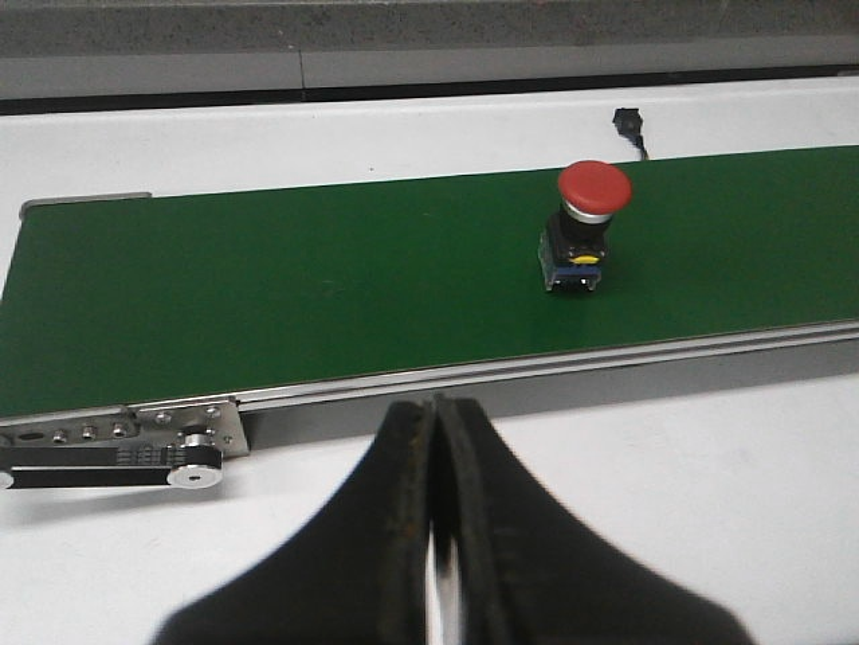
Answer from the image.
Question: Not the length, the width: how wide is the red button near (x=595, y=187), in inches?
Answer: 1.4 in

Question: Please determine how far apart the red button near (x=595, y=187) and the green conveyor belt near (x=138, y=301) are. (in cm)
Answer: 25.7 cm

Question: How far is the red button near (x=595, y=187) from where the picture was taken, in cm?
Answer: 33.5 cm

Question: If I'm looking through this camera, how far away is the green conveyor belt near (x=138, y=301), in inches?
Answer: 14.7 in

